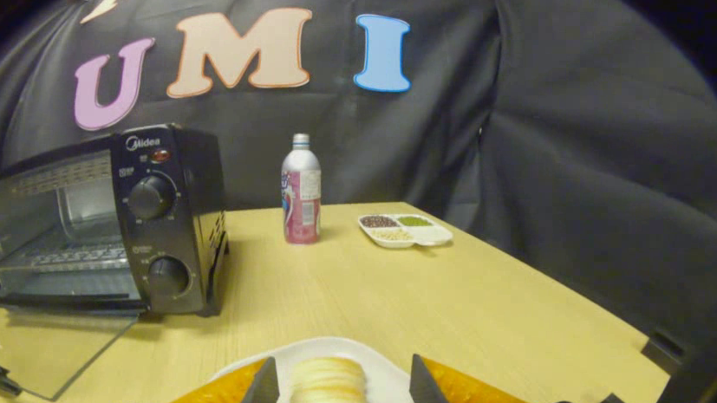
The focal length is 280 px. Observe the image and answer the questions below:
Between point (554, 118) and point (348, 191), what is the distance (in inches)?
25.55

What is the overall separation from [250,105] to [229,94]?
0.232 feet

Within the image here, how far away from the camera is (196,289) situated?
21.2 cm

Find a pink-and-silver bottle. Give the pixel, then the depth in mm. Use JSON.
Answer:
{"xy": [301, 189], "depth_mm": 465}

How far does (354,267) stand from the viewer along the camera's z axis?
0.386m

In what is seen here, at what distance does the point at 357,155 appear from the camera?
30.85 inches

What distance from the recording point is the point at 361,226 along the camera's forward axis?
1.754 ft

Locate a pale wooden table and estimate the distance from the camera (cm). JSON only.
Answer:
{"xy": [483, 310], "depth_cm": 28.2}

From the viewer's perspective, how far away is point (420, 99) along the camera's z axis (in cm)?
76.1

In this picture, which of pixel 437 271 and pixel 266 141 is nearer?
pixel 437 271

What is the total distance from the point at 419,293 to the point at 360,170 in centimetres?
52.9

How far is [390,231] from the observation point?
49.8cm

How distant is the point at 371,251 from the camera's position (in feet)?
1.467

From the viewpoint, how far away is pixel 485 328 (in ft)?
0.816

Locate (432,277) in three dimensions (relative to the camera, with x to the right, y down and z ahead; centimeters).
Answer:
(10.1, 11.5, 36.0)

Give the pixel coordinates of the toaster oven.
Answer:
(101, 228)

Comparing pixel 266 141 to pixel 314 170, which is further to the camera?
pixel 266 141

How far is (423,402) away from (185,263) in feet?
0.704

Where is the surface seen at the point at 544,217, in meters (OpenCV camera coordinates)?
(0.519, 0.023, 0.672)

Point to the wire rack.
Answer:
[67,256]

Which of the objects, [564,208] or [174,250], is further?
[564,208]
